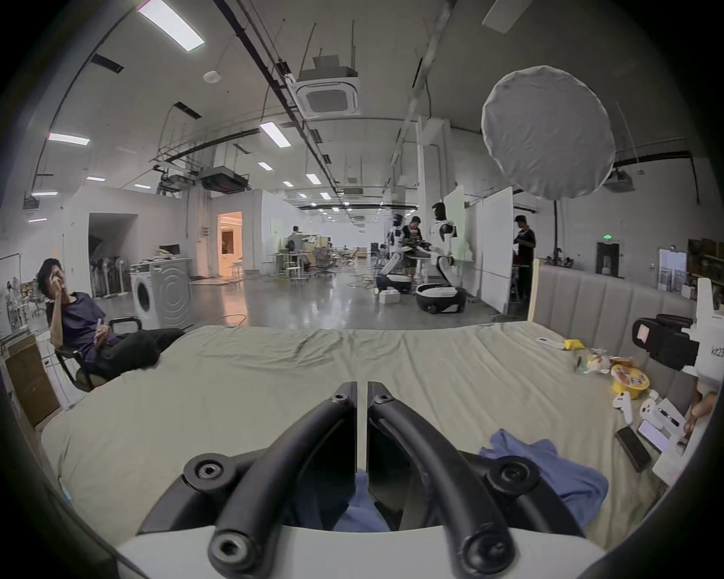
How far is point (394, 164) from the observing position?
21.483ft

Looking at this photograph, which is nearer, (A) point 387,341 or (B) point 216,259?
(A) point 387,341

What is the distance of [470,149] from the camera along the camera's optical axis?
540.4cm

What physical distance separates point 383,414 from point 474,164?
25.501 ft

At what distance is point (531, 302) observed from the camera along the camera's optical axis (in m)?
1.064

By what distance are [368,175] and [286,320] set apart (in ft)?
20.823

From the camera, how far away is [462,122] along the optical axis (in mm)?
4593

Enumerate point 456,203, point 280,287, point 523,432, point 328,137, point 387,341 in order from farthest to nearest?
point 328,137 → point 280,287 → point 456,203 → point 387,341 → point 523,432

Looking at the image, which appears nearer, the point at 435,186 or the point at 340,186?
the point at 435,186

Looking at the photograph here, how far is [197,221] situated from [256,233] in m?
2.154

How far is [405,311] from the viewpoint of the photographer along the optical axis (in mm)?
3055

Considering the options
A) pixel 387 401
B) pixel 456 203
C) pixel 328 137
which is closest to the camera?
pixel 387 401

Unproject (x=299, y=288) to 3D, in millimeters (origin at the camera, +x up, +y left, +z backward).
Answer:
(41, 1445, -4852)

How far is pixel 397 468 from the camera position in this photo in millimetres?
67

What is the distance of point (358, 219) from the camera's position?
706.5 centimetres

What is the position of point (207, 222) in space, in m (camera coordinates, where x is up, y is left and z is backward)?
(2.333, 5.303, -5.879)

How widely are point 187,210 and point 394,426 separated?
8192 mm

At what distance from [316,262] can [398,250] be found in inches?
129.12

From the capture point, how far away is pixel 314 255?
20.835 feet

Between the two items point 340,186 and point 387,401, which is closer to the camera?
point 387,401

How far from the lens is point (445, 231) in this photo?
266.3 centimetres

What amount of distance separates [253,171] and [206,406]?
803.4 cm

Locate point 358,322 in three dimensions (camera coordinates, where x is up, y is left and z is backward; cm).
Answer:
(-41.1, 4.5, -272.3)
